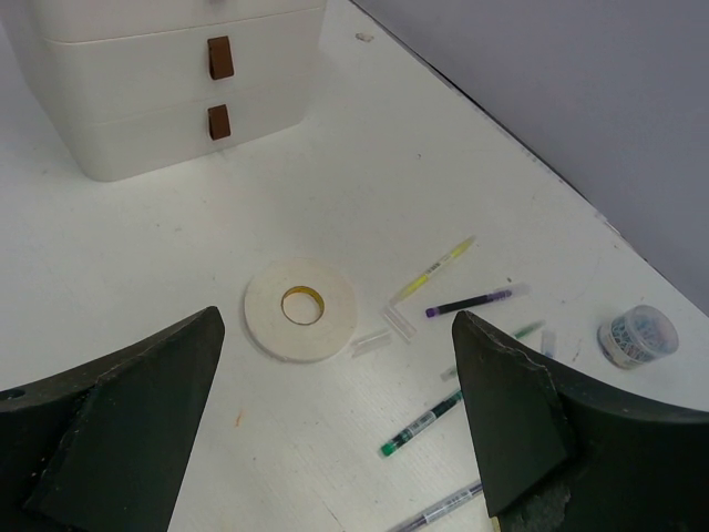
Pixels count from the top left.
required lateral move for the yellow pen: right
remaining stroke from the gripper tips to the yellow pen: 27 centimeters
